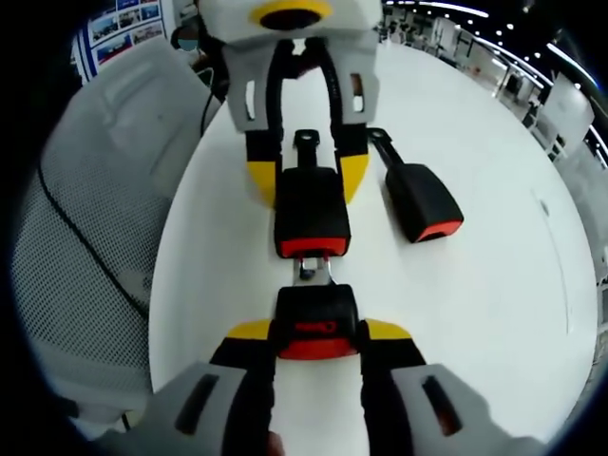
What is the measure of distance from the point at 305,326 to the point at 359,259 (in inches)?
2.55

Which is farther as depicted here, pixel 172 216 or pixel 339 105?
pixel 172 216

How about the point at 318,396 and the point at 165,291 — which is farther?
the point at 165,291

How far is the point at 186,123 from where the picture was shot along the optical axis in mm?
223

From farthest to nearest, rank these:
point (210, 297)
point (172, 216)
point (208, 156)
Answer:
point (208, 156) → point (172, 216) → point (210, 297)

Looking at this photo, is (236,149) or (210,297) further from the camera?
(236,149)

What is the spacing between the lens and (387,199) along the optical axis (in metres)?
0.170

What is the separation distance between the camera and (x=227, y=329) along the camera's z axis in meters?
0.121

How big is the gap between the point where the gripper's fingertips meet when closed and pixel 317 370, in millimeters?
32

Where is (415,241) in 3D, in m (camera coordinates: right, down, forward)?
(0.084, 0.007, 0.145)

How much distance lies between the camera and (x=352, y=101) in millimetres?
102

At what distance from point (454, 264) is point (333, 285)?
0.365 feet

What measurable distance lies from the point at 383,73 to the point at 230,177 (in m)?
0.458

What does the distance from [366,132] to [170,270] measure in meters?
0.185

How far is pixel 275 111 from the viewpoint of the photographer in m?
0.111

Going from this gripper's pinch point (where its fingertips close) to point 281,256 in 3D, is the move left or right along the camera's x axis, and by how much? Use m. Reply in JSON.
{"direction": "left", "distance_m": 0.024}

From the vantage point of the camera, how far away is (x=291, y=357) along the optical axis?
10.2 centimetres

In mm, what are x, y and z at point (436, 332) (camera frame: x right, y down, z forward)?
(95, 75, 116)

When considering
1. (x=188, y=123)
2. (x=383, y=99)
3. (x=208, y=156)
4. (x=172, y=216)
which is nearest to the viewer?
(x=172, y=216)

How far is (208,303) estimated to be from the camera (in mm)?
129

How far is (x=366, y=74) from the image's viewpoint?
8.9 centimetres

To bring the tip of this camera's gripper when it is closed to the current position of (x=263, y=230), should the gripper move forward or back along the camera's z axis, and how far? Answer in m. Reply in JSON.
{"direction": "forward", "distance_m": 0.031}

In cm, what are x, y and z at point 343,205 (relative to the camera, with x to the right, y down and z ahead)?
(2.3, -1.9, 13.7)

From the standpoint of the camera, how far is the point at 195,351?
0.365ft

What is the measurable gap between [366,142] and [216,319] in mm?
161

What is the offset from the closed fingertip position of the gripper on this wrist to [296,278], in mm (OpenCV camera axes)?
(-13, -32, 5)

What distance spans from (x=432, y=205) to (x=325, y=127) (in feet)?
0.516
